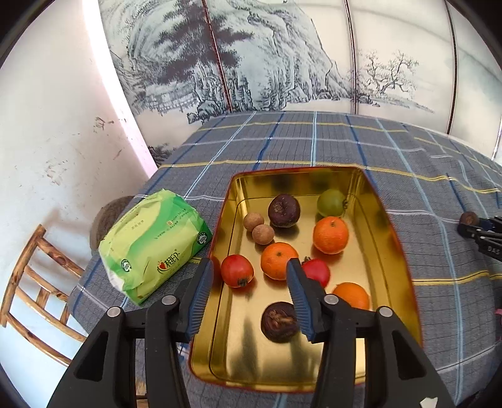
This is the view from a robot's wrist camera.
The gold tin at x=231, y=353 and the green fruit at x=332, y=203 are 19.5cm apart.
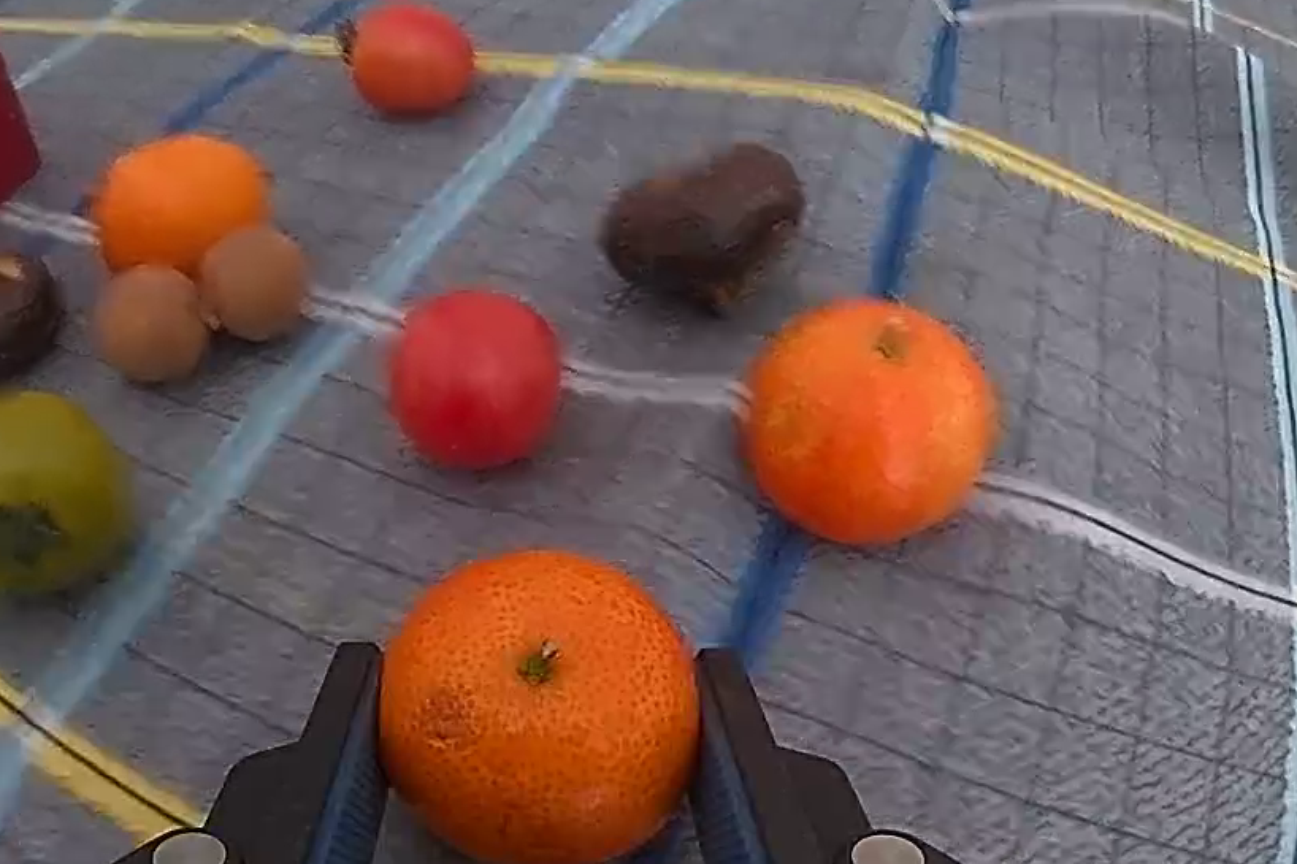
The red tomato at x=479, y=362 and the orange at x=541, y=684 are 6.9cm apart.
